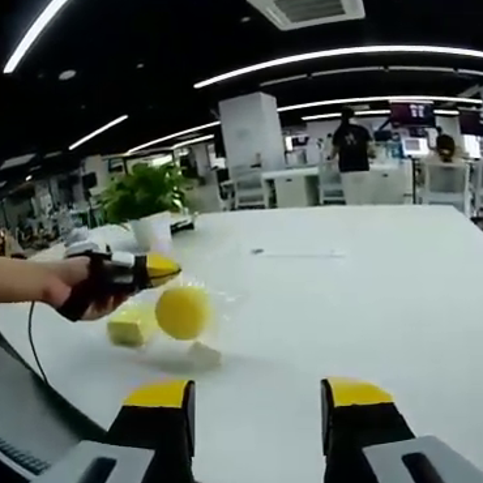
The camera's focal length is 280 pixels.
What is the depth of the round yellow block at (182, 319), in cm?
37.9
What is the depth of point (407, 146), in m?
2.838
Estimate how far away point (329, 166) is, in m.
3.125
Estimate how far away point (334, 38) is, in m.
2.886
